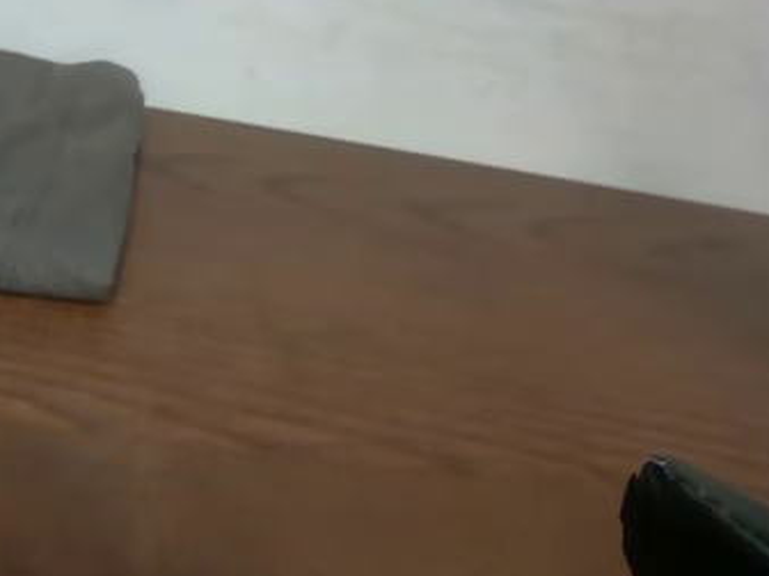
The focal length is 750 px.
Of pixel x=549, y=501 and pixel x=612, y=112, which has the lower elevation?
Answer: pixel x=549, y=501
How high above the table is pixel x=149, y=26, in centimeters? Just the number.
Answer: 6.3
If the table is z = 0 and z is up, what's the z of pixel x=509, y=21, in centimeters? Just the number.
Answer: 12.1
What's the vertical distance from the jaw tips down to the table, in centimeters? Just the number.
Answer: 16.8
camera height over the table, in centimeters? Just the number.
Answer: 24.6
